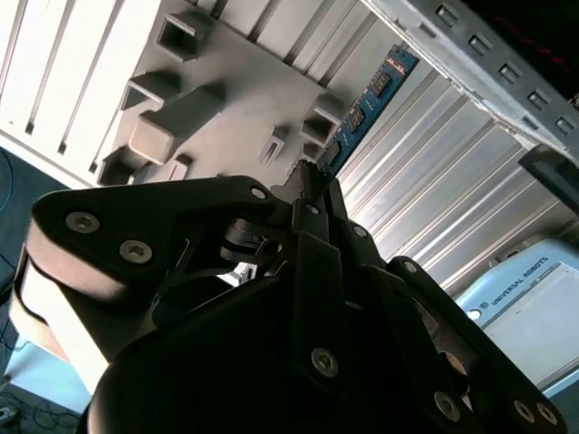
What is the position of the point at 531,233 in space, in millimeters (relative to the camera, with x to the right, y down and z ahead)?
(279, 19, 412)

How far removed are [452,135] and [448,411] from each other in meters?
0.349

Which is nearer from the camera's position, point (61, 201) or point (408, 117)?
point (61, 201)

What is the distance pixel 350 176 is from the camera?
399mm

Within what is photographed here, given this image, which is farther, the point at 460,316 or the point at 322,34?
the point at 322,34

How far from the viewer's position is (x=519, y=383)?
0.302 ft

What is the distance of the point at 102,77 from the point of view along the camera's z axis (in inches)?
14.58

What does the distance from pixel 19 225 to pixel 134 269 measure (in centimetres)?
188.7

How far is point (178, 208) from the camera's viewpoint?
0.093 m

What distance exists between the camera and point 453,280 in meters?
0.456

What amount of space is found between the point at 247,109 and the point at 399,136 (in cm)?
15.9

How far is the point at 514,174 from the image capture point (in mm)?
380

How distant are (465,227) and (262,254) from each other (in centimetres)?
37.0

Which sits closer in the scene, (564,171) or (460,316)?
(460,316)

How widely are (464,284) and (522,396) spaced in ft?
1.335

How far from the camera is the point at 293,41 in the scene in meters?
0.337

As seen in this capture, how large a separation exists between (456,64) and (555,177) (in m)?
0.098

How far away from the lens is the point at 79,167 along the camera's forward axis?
1.403 ft

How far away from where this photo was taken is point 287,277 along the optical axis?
9.4 centimetres

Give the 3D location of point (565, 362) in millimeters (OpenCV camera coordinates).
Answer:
(364, 192, 472)

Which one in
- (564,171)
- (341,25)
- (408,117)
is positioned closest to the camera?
(564,171)

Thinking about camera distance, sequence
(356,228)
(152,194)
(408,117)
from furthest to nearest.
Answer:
(408,117) > (356,228) > (152,194)

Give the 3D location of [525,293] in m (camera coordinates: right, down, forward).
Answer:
(0.272, 0.088, 0.413)
